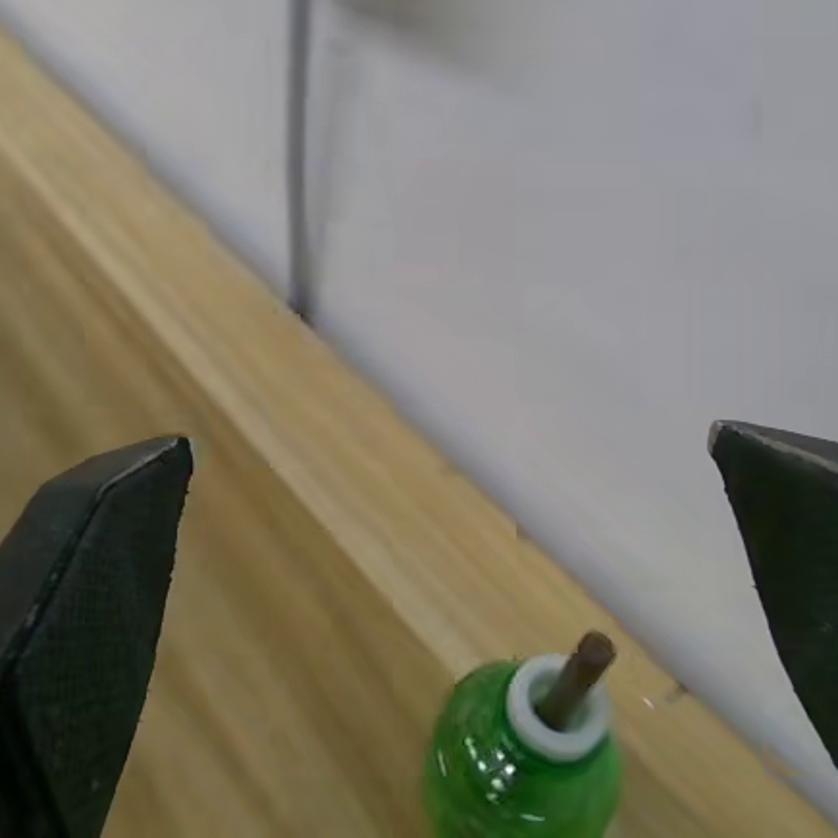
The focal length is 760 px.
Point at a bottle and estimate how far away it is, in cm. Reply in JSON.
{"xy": [523, 759], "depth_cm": 15.5}
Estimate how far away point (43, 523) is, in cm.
7.4
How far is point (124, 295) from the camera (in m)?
0.322
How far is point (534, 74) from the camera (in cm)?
20.7
